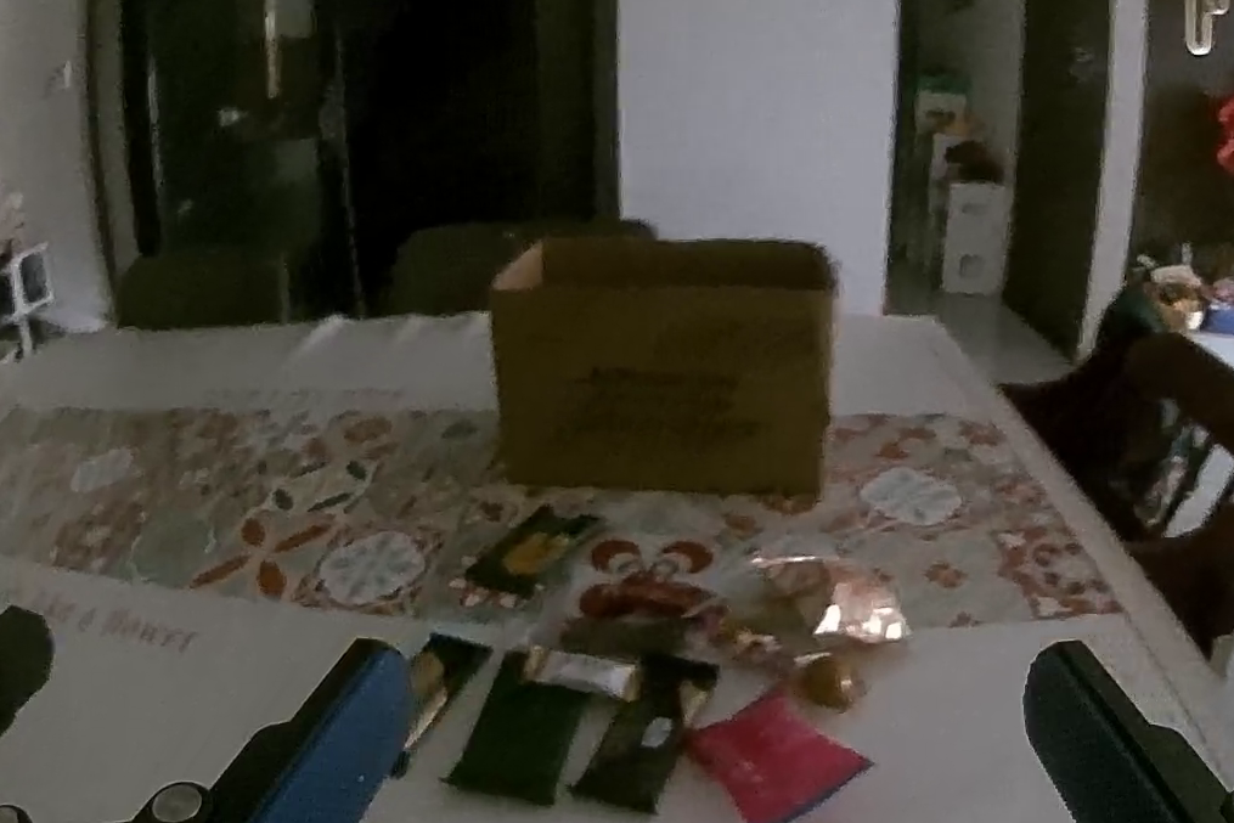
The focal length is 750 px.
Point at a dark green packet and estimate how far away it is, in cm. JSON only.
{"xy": [636, 755], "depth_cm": 30.8}
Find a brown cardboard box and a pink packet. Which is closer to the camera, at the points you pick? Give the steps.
Brown cardboard box: pixel (649, 366), depth ≈ 48.9 cm
Pink packet: pixel (771, 761), depth ≈ 28.7 cm
Depths: 28.7 < 48.9
Closer: pink packet
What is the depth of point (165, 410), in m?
0.658
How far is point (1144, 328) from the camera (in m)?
0.736
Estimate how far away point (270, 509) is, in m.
0.495
